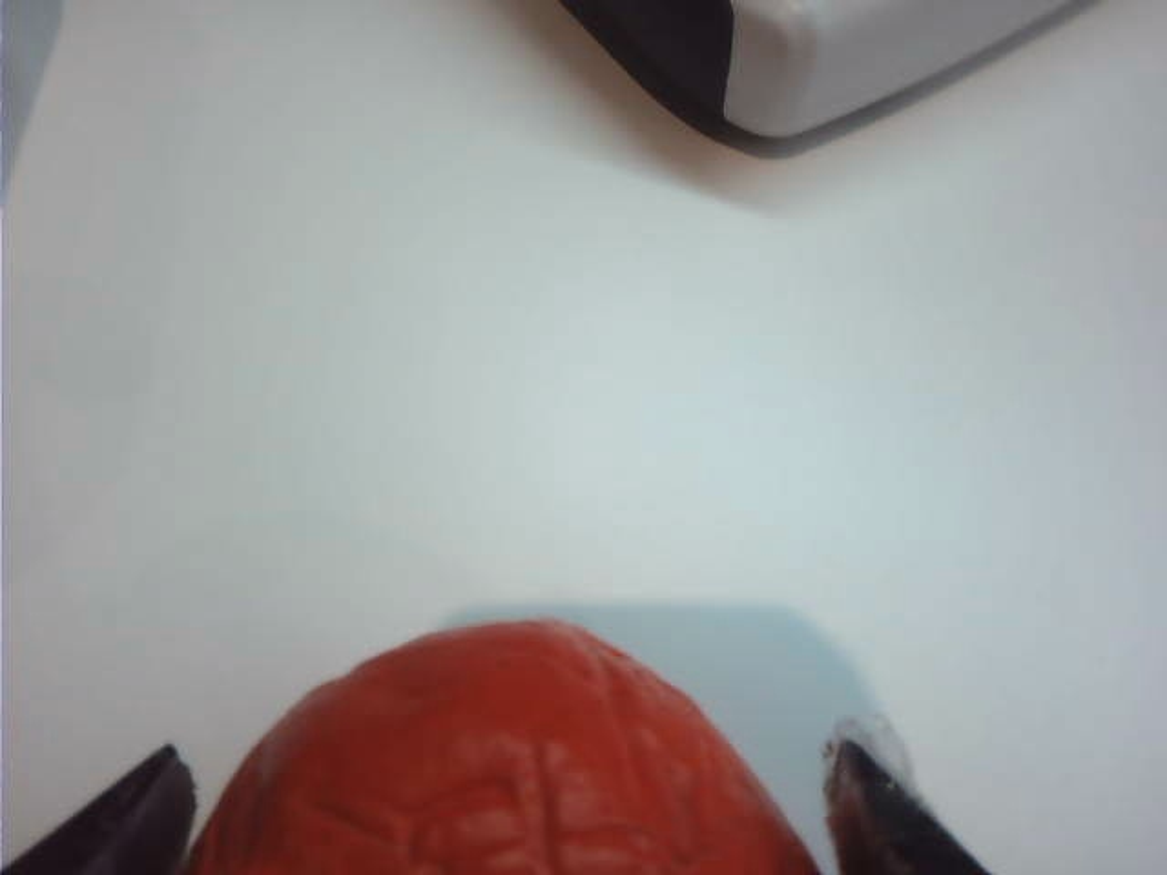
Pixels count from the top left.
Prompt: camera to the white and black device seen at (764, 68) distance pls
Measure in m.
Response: 0.180 metres

